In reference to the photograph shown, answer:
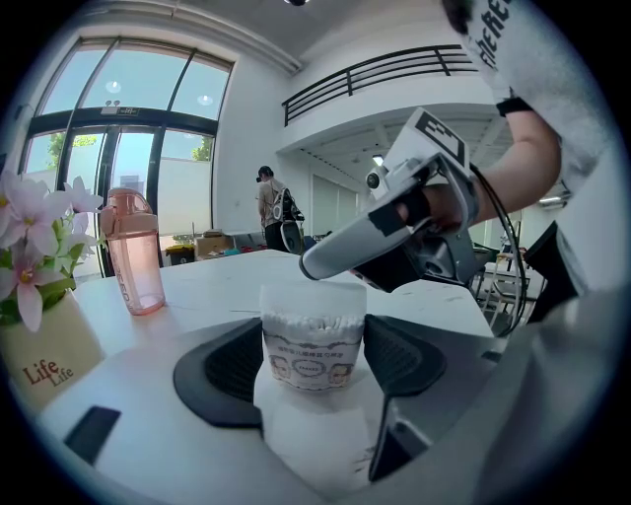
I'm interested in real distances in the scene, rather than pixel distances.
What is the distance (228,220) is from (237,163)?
0.95 metres

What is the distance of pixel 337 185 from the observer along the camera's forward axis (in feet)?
14.55

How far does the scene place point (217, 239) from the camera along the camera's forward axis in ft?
5.90

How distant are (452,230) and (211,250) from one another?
2182 millimetres

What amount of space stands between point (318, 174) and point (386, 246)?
395.2cm

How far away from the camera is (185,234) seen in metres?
1.86

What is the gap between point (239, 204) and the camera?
2.22 meters

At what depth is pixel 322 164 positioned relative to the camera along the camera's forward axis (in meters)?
3.61

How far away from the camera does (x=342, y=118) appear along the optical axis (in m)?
1.64

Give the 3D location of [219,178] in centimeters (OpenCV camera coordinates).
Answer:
(-143.1, -106.7, 192.0)

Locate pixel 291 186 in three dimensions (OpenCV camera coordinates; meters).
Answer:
(-0.462, -1.270, 2.933)

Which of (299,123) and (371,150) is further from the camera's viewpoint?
(371,150)

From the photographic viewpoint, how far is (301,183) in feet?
10.31

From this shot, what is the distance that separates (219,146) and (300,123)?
1361mm

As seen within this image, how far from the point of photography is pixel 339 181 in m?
4.25

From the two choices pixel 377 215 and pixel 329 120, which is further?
pixel 329 120
